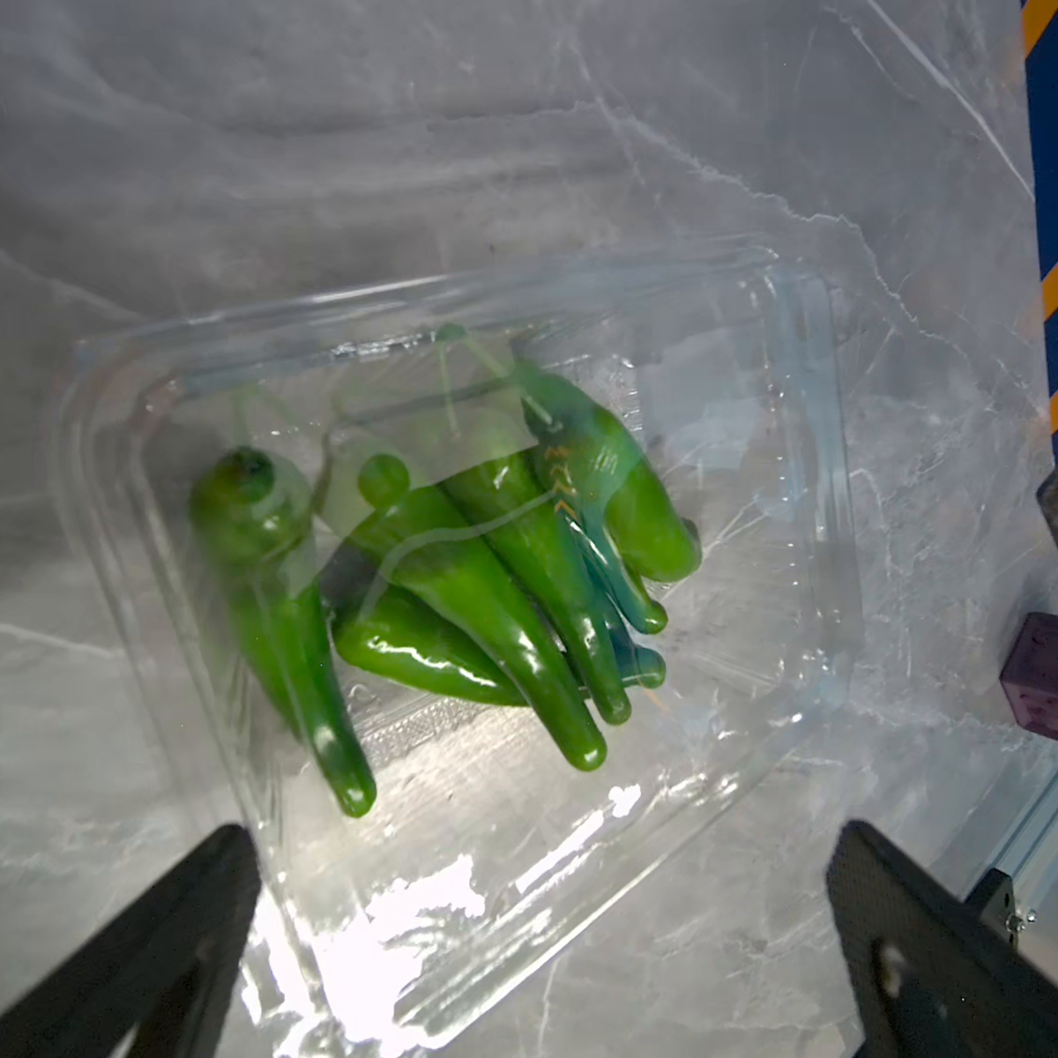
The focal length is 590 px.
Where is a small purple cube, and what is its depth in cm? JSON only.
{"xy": [1057, 699], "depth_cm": 36.4}
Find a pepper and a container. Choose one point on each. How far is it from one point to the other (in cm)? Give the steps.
Pepper: at (264, 494), depth ≈ 13.5 cm
Container: at (422, 901), depth ≈ 18.9 cm
Difference in the image plane ≈ 12.2 cm
Depth difference = 18.9 − 13.5 = 5.4 cm
Straight-line distance = √(difference in the image plane² + depth difference²) = √(12.2² + 5.4²) = 13.3 cm
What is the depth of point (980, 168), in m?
0.32
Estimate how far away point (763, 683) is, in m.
0.26
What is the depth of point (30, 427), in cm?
13.1
